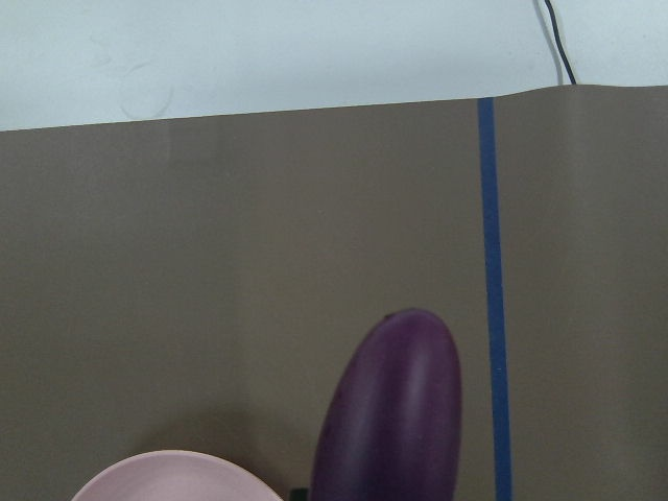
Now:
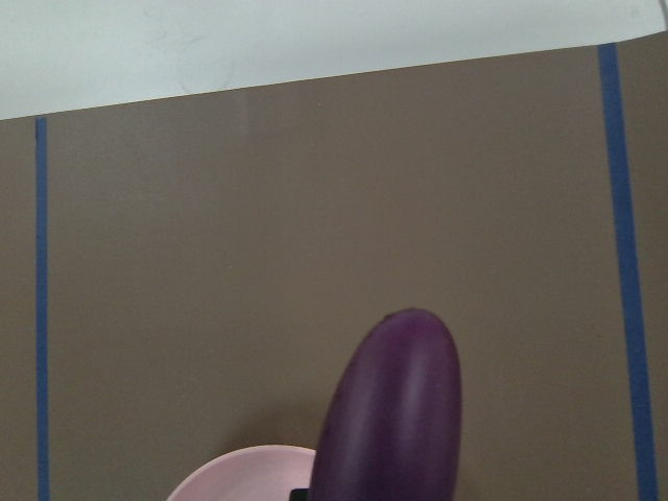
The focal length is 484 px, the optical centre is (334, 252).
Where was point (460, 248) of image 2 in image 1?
[354, 273]
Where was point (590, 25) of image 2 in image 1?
[489, 76]
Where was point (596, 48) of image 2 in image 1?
[476, 101]
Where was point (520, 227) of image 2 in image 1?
[405, 256]
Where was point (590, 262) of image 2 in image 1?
[463, 289]
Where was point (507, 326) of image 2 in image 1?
hidden
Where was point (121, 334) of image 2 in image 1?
[42, 343]
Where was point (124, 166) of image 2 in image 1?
[54, 184]
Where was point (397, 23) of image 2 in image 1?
[322, 64]
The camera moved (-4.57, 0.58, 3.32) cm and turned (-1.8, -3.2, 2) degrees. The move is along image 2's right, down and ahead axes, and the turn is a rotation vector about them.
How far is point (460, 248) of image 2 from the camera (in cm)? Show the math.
Same point in image 1: (354, 273)
Lens distortion: small
Without the rotation = (354, 273) rotated by (1.8, 3.2, -2) degrees = (382, 257)
Parallax in x = 382 - 460 = -78 px
Pixels from centre = 382 - 334 = 48 px
Depth = (focal length · move right - pixels from centre · move ahead) / parallax = (484 · (-4.57) - 48 · 3.32) / (-78) = (-2211.88 - 159.36) / (-78) = -2371.24 / (-78) = 30.4 cm
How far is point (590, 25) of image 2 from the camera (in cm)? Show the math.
Same point in image 1: (489, 76)
Lens distortion: small
Without the rotation = (489, 76) rotated by (1.8, 3.2, -2) degrees = (515, 49)
Parallax in x = 515 - 590 = -75 px
Pixels from centre = 515 - 334 = 181 px
Depth = (focal length · move right - pixels from centre · move ahead) / parallax = (484 · (-4.57) - 181 · 3.32) / (-75) = (-2211.88 - 600.92) / (-75) = -2812.8 / (-75) = 37.5 cm
